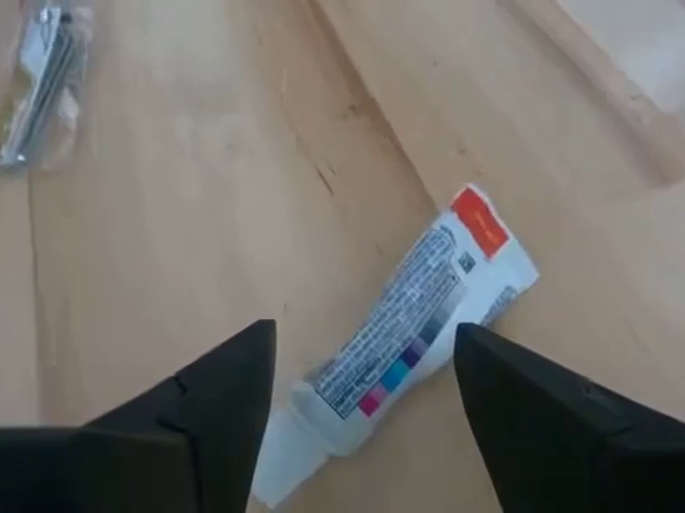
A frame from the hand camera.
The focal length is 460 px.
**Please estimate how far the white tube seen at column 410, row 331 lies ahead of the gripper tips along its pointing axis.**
0.9 cm

